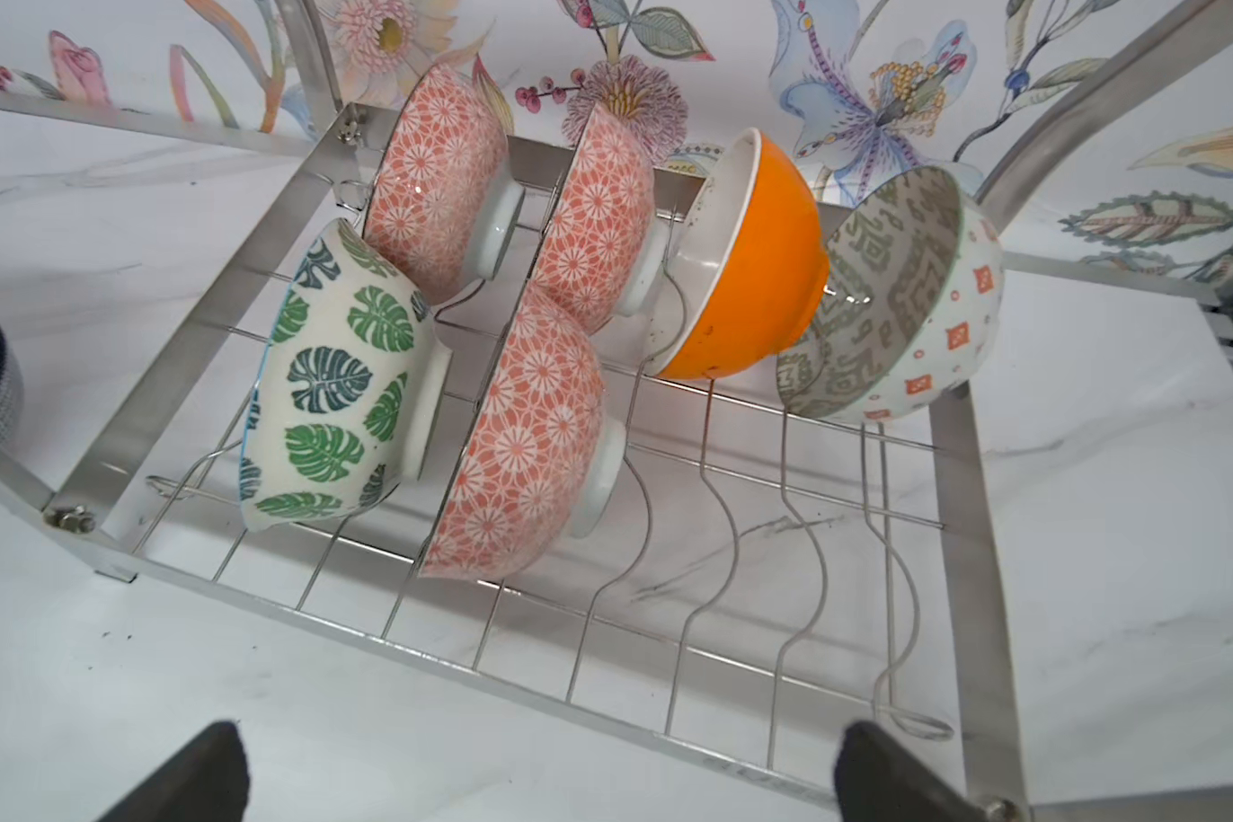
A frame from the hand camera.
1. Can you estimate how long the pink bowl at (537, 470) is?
8 cm
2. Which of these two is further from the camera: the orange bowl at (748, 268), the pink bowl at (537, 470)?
the orange bowl
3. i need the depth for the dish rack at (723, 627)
29 cm
